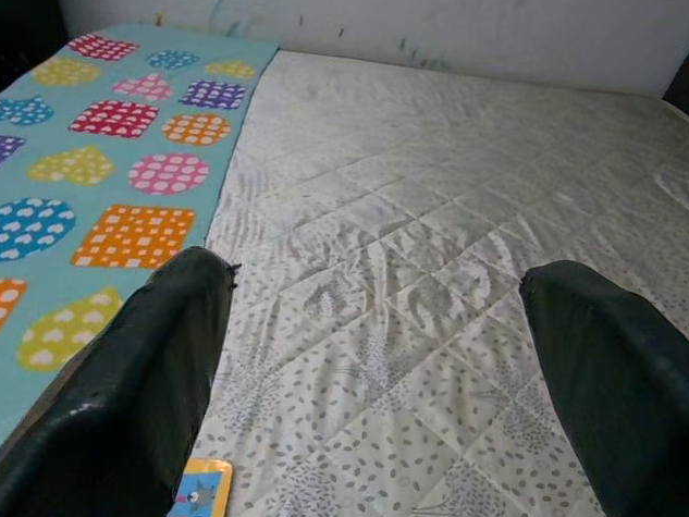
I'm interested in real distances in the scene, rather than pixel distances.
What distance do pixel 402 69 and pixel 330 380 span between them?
108.2cm

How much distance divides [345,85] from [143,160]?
1.897ft

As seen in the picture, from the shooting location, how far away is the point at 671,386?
61mm

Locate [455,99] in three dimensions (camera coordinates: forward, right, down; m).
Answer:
(1.174, 0.294, -0.420)

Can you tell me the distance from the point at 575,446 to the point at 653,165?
3.911 ft

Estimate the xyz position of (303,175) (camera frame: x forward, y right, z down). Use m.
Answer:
(0.794, -0.074, -0.147)

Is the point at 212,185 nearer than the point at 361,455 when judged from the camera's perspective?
No

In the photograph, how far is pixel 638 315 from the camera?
0.235ft

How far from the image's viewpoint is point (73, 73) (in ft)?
3.149

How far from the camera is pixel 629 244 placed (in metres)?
0.768

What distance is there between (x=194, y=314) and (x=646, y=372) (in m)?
0.071

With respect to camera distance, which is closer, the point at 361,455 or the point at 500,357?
the point at 361,455

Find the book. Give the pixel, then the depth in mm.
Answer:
(198,488), 384 mm

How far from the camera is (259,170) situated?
2.606 feet

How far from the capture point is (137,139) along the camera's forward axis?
818 millimetres

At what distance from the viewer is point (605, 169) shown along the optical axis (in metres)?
0.983

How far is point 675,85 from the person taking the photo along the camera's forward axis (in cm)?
134.4

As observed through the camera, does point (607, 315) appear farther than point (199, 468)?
No
